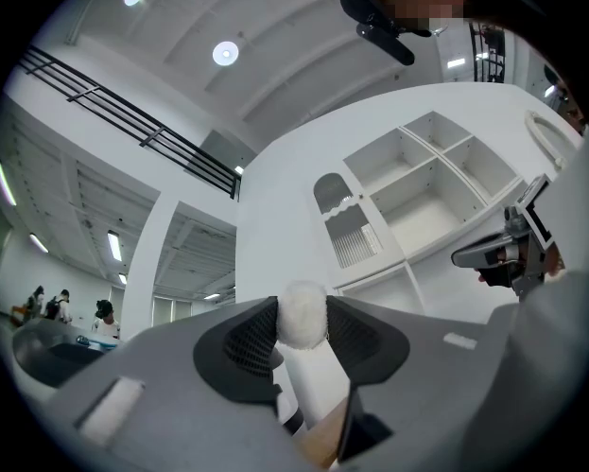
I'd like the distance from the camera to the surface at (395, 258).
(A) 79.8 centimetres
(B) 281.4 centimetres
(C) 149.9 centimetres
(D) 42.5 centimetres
D
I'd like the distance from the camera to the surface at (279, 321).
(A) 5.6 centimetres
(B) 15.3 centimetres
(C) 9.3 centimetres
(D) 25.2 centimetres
C
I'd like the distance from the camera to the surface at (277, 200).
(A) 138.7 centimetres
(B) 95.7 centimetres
A
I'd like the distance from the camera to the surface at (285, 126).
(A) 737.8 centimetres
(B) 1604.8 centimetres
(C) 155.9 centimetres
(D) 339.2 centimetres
D
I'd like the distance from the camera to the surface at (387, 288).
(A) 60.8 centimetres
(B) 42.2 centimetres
A
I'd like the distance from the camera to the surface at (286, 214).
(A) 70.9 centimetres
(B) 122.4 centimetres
B
